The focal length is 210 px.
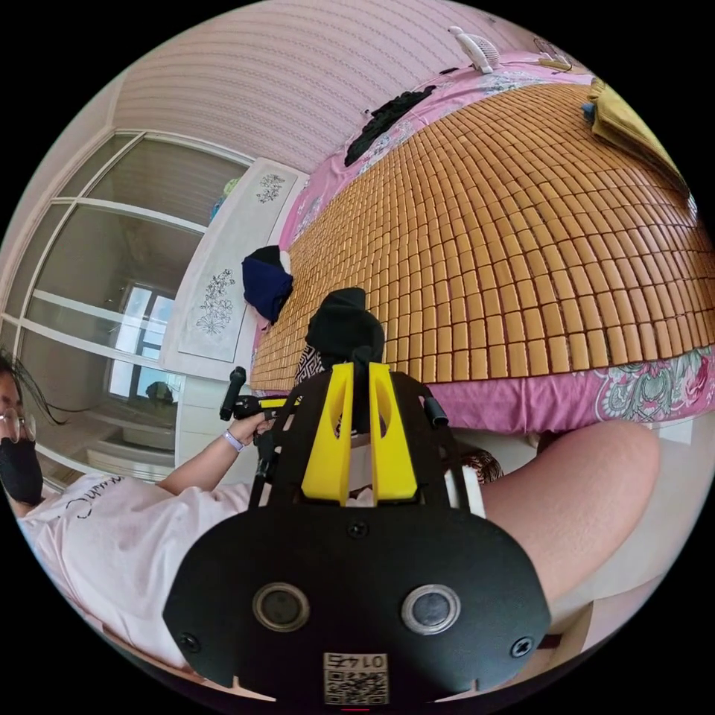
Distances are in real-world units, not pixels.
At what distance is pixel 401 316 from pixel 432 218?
218 mm

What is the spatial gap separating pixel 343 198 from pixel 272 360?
0.736 m

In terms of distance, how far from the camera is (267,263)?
874 millimetres

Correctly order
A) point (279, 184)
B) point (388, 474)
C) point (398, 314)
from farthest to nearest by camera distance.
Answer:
point (279, 184) → point (398, 314) → point (388, 474)

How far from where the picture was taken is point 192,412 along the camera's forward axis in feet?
3.357

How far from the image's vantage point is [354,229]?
551mm

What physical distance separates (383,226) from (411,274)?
0.204 m

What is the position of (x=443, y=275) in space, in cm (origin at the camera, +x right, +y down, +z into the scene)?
(13.7, -14.2, 30.2)

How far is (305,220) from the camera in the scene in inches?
40.80

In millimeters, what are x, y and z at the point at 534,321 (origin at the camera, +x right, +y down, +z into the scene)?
(206, -50, 189)

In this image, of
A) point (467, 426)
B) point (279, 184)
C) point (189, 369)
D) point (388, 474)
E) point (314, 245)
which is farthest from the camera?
point (279, 184)

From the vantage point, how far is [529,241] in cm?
19.6

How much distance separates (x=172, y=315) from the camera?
2.966 ft

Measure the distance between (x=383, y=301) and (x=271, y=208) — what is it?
5.069 ft

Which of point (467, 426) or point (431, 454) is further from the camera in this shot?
point (467, 426)

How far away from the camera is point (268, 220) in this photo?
1.244m

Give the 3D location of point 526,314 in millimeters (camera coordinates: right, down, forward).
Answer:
(201, -59, 198)

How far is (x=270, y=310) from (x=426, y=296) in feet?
2.458

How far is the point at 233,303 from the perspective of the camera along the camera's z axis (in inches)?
43.54

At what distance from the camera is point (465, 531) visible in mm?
40

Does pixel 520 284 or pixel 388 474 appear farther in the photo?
pixel 520 284

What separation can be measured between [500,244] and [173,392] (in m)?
1.578

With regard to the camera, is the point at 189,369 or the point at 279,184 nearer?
the point at 189,369
